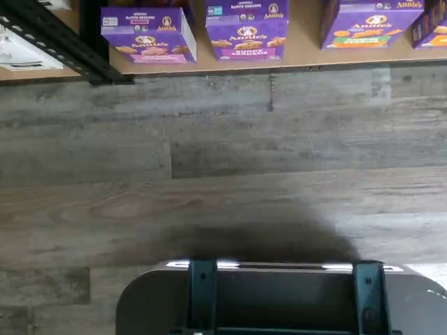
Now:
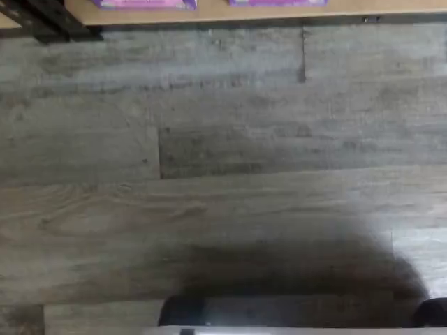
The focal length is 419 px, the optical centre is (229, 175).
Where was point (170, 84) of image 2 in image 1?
[179, 113]
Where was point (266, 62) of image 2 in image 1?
[246, 98]
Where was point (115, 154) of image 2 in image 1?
[141, 161]
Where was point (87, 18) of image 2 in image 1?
[124, 70]
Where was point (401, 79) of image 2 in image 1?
[340, 109]
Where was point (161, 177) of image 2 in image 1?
[173, 177]
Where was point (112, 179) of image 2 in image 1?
[139, 178]
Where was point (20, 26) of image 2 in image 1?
[80, 75]
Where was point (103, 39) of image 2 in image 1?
[134, 83]
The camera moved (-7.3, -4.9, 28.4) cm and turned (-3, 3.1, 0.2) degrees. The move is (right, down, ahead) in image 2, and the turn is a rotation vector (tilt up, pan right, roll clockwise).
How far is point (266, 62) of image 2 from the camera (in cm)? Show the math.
In image 1: (246, 98)
Lens distortion: small
Corrected for the turn = (246, 98) rotated by (3, -3.1, -0.2) degrees = (223, 75)
Disparity in x = 223 - 266 = -43 px
Pixels from centre = 223 - 229 = -6 px
Depth = (focal length * move right - pixels from centre * move ahead) / disparity = (419 * (-7.3) - (-6) * 28.4) / (-43) = (-3058.7 - (-170.4)) / (-43) = -2888.3 / (-43) = 67.2 cm
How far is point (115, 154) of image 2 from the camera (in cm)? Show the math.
In image 1: (141, 161)
Lens distortion: small
Corrected for the turn = (141, 161) rotated by (3, -3.1, -0.2) degrees = (117, 139)
Disparity in y = 139 - 154 = -15 px
Pixels from centre = 139 - 175 = -36 px
Depth = (focal length * move down - pixels from centre * move ahead) / disparity = (419 * (-4.9) - (-36) * 28.4) / (-15) = (-2053.1 - (-1022.4)) / (-15) = -1030.7 / (-15) = 68.7 cm
